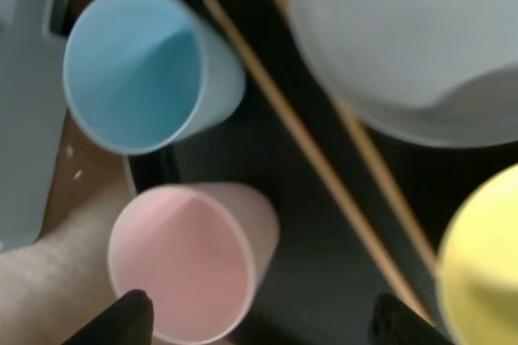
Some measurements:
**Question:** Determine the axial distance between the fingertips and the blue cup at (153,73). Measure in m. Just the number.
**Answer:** 0.179

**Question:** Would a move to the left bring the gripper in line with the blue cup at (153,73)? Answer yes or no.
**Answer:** Yes.

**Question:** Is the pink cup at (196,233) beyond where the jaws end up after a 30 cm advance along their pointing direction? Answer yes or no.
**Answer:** No.

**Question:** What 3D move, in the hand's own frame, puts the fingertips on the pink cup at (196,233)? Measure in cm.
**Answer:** left 3.7 / down 7.3 / forward 13.5

